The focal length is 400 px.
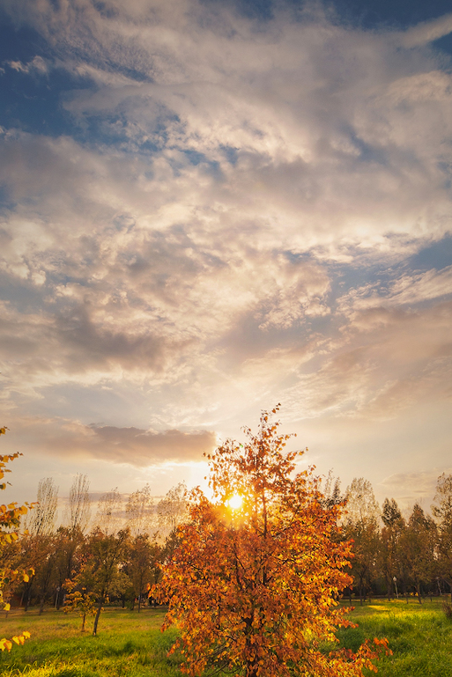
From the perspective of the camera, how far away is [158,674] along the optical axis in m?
12.0

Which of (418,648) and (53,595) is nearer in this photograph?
(418,648)

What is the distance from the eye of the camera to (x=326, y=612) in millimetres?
10111

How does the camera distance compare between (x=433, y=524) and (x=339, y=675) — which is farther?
(x=433, y=524)

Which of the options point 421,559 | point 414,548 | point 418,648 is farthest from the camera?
point 414,548

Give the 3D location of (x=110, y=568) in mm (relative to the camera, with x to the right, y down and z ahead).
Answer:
(-8362, 17116, 29594)

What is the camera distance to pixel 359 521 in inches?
2353

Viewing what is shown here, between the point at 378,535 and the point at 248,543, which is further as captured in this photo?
the point at 378,535

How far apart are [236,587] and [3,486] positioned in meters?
6.24

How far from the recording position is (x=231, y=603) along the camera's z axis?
31.7 feet

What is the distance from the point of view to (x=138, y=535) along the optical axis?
224 feet

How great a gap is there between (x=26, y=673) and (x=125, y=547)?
1513 inches

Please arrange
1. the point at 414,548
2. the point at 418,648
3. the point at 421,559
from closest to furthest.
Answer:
1. the point at 418,648
2. the point at 421,559
3. the point at 414,548

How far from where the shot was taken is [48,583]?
5559 centimetres

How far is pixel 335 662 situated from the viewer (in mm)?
9644

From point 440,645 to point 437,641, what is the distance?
118cm

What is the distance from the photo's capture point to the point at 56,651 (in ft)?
52.1

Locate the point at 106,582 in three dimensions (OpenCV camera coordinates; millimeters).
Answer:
(-8491, 17745, 28935)

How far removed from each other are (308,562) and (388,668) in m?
5.89

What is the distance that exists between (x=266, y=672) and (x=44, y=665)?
9556mm

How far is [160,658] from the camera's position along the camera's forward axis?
14.8 meters

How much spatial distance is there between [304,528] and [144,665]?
9.40 meters

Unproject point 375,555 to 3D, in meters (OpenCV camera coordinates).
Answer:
(20.59, 29.97, 52.82)
